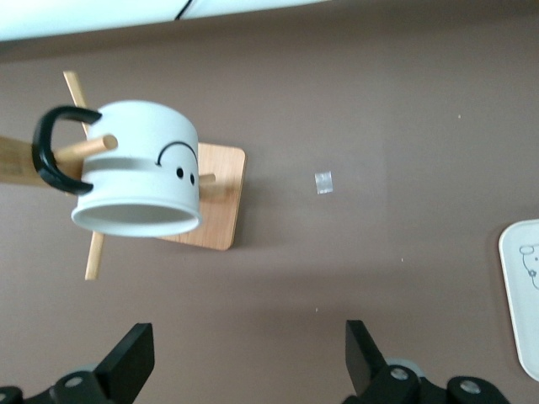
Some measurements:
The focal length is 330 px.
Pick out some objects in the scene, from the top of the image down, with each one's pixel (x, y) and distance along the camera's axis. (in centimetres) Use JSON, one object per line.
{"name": "wooden mug rack", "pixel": [221, 168], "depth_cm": 50.9}
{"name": "clear tape piece", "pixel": [323, 180], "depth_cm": 49.6}
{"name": "white mug", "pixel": [147, 186], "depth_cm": 22.5}

